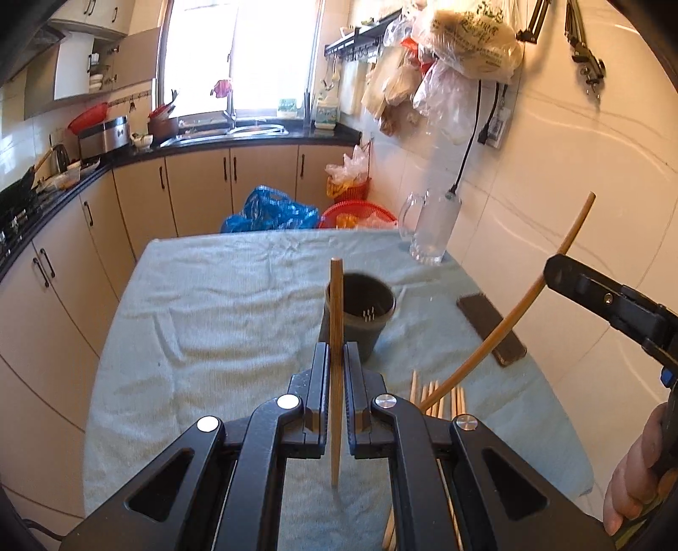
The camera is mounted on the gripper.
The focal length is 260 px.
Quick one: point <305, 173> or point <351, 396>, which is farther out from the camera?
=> point <305, 173>
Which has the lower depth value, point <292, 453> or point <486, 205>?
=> point <292, 453>
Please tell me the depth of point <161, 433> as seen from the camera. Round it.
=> 21 cm
